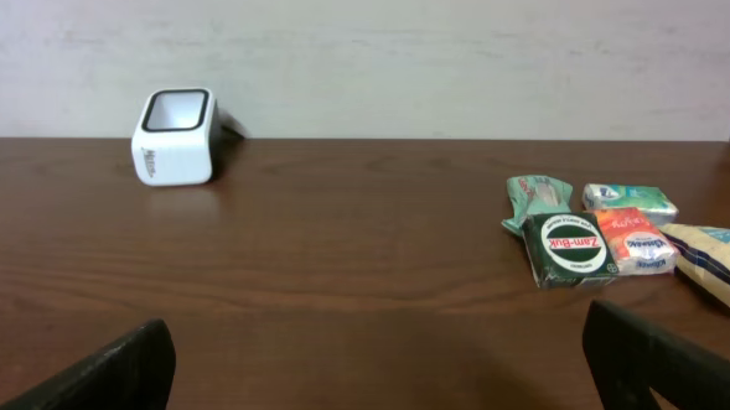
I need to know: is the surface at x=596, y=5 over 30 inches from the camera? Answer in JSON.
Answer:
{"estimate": false}
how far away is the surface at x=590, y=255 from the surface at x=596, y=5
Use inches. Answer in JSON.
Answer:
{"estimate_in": 14.4}
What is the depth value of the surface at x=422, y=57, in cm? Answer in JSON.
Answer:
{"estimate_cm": 54.7}
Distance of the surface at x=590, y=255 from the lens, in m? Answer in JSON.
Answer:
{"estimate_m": 0.336}
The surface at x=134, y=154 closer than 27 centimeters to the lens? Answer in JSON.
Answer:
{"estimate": false}
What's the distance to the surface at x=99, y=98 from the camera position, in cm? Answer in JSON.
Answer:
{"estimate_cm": 58.4}
